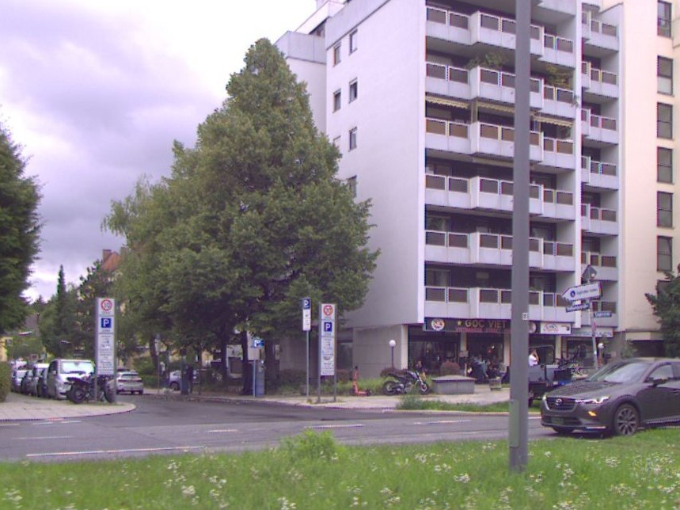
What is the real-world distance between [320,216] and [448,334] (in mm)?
10899

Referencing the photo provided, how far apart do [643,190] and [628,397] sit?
40.3 metres

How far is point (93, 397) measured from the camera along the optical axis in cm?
2622

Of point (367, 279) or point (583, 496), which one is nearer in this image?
point (583, 496)

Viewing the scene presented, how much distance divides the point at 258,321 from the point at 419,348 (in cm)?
1090

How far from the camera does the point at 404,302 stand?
4089cm

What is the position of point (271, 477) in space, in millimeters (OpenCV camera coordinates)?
(-664, 2074, 7405)

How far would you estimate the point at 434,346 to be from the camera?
46853 millimetres

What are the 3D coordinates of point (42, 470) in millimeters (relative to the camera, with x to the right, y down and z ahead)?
(-3090, 2141, 7797)

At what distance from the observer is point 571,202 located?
45842 millimetres

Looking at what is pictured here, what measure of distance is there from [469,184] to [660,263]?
61.1 feet

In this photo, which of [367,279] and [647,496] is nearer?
[647,496]

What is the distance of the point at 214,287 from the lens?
3575 cm

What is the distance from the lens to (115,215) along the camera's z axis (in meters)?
63.8

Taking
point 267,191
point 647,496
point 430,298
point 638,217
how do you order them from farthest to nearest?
point 638,217
point 430,298
point 267,191
point 647,496

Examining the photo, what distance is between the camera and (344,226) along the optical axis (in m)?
36.9

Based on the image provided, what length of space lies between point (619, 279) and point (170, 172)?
1137 inches

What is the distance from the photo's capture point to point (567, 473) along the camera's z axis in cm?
683

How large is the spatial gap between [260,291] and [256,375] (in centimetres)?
768

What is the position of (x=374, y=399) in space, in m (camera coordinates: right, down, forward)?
(1.23, 4.91, 27.27)

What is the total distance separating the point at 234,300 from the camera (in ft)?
125

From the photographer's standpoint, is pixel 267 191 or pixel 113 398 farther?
pixel 267 191

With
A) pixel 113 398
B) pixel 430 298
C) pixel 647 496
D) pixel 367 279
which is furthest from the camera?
pixel 367 279
